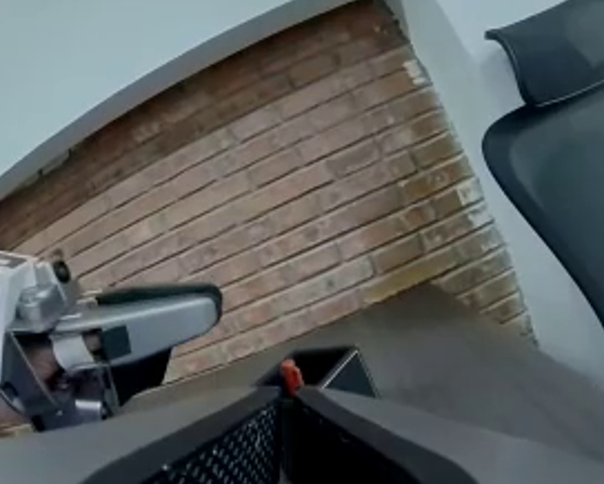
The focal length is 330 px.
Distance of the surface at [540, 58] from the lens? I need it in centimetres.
Approx. 40 centimetres
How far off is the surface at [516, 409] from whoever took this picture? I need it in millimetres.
Approx. 269 millimetres
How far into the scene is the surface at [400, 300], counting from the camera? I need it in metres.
Approx. 0.70 metres
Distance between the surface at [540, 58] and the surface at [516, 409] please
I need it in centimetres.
Approx. 47 centimetres
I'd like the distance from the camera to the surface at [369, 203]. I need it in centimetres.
Approx. 74 centimetres
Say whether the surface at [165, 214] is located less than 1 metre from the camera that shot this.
Yes
